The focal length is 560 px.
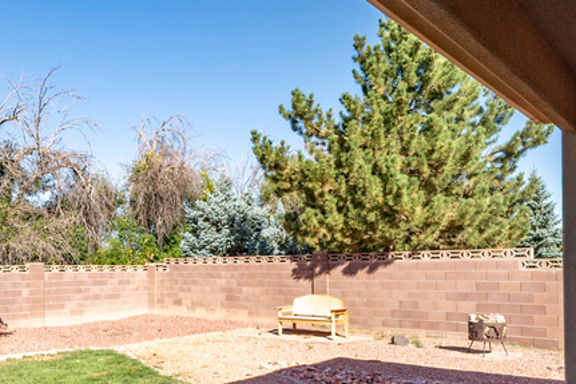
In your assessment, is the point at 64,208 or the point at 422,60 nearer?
the point at 422,60

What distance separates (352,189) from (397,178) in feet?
2.76

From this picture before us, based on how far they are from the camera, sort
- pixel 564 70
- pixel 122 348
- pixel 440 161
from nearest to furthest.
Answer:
1. pixel 564 70
2. pixel 122 348
3. pixel 440 161

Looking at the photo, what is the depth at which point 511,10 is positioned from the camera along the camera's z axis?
275 cm

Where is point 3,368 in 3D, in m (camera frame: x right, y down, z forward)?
(-3.43, 2.14, 6.43)

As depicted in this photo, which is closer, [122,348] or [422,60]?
[122,348]

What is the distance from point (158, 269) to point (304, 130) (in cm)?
467

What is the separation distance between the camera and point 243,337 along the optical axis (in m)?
9.35

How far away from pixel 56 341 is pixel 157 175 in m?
6.59

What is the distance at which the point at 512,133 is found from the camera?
12.7m

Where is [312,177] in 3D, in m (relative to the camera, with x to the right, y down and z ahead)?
(0.42, -0.20, 10.60)

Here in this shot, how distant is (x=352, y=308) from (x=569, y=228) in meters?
6.49

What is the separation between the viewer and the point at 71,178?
14233 millimetres

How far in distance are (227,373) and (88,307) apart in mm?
6023

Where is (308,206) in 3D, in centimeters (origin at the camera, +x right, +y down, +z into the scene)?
(36, 35, 1081)

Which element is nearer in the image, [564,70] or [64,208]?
[564,70]

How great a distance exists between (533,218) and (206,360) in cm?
922

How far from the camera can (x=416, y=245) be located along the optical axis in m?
10.3

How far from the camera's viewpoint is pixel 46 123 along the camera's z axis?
1402 cm

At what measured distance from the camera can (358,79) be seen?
11453mm

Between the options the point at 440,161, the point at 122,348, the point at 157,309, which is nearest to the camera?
the point at 122,348

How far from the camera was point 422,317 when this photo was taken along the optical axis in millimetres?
9081

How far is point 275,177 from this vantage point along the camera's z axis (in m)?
10.9
